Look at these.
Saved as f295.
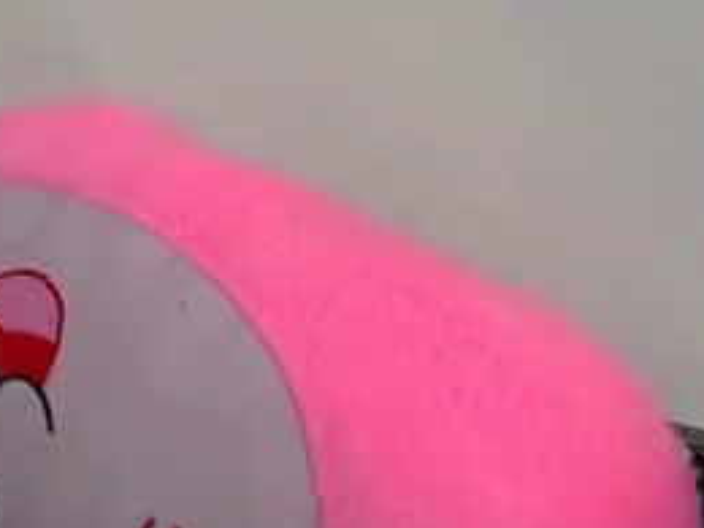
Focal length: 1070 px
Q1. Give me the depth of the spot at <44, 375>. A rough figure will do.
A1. 9 cm

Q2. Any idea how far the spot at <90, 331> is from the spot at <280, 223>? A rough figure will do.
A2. 2 cm

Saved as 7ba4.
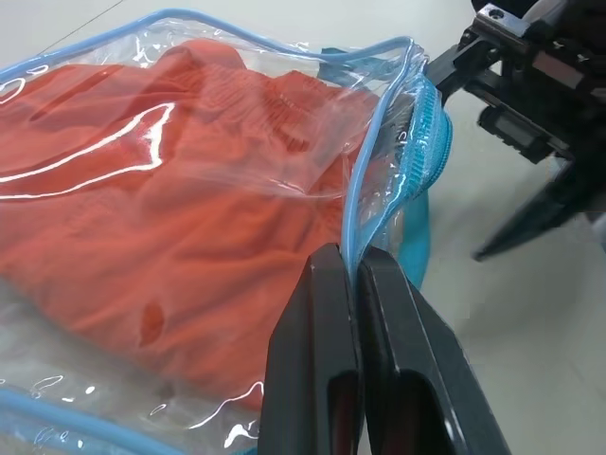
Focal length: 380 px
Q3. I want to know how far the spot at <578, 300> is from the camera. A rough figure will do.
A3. 19 cm

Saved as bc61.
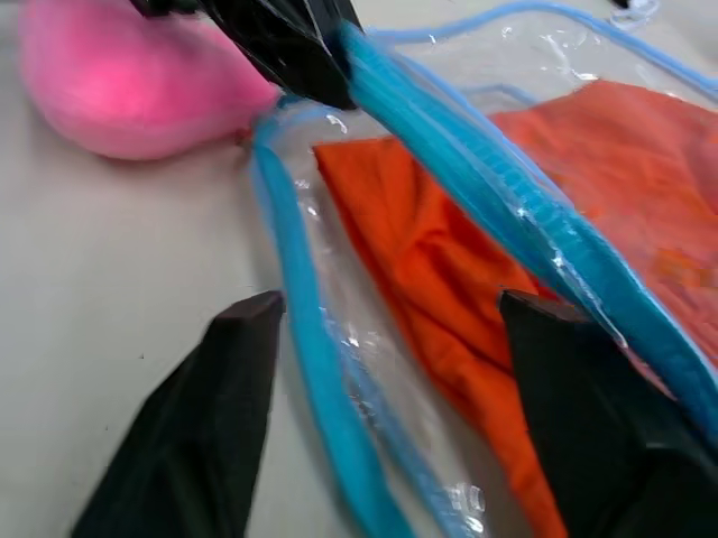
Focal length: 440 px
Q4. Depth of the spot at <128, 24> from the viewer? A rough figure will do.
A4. 16 cm

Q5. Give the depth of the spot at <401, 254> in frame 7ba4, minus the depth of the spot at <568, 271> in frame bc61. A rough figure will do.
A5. 11 cm

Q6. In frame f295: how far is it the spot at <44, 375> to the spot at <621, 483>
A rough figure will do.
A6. 5 cm

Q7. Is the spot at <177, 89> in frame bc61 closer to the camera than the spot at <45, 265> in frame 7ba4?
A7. no

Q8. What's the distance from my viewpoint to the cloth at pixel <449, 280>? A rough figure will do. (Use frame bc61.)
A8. 15 cm

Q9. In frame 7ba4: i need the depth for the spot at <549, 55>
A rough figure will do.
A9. 15 cm

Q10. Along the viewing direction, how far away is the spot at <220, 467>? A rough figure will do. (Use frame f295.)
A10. 8 cm

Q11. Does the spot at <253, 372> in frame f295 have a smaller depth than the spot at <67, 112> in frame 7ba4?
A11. yes

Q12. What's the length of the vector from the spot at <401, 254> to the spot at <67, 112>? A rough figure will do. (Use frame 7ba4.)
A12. 17 cm

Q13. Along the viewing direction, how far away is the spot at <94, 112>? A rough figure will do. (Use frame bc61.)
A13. 16 cm

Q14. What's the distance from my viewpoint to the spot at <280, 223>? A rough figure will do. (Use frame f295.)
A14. 9 cm

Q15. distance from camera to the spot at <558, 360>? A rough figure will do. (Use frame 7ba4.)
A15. 17 cm

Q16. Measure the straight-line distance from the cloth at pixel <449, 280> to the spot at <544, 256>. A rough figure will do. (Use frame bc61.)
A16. 7 cm

